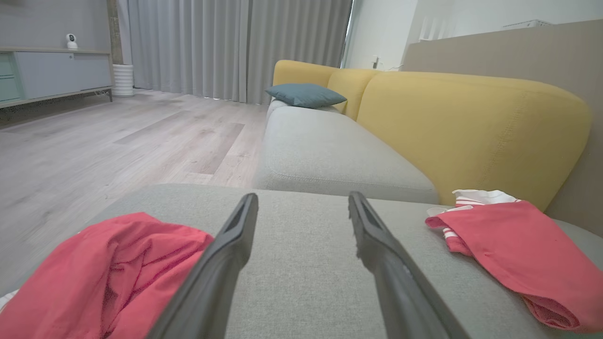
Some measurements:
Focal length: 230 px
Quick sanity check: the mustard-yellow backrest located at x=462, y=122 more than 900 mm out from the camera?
No
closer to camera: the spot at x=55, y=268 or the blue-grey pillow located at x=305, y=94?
the spot at x=55, y=268
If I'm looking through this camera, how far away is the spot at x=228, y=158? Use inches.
I'd estimate 58.5 in.
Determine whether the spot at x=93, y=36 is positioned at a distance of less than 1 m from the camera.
No
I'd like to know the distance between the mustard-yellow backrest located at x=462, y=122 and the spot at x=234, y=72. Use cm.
About 335.9 cm apart.
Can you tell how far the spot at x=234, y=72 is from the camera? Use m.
Estimated at 3.360 m.
